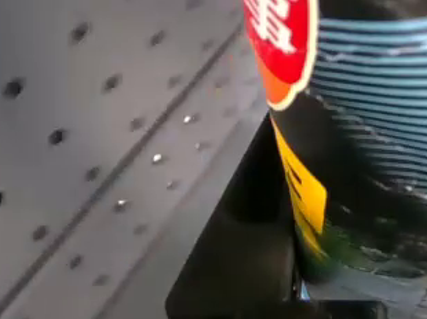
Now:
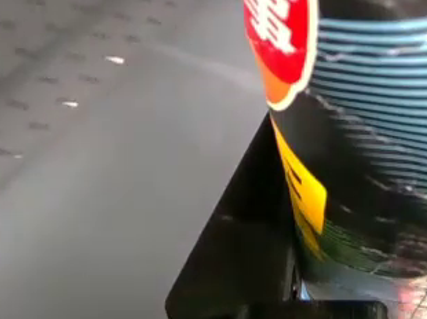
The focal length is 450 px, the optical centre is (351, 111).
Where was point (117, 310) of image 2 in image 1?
out of view
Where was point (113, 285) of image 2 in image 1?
out of view
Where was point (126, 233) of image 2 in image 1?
out of view
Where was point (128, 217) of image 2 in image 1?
out of view
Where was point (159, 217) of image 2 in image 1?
out of view
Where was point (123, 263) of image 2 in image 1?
out of view
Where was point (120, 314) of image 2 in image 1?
out of view
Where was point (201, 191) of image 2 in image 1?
out of view
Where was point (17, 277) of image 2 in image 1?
out of view
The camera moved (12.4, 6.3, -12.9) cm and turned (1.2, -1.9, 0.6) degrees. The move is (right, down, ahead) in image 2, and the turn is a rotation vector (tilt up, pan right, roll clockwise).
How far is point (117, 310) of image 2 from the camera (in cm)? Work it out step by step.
In image 1: out of view, so can't triangulate
Estimated depth ≈ 23.4 cm
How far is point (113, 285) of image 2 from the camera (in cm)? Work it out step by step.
In image 1: out of view, so can't triangulate
Estimated depth ≈ 24.1 cm
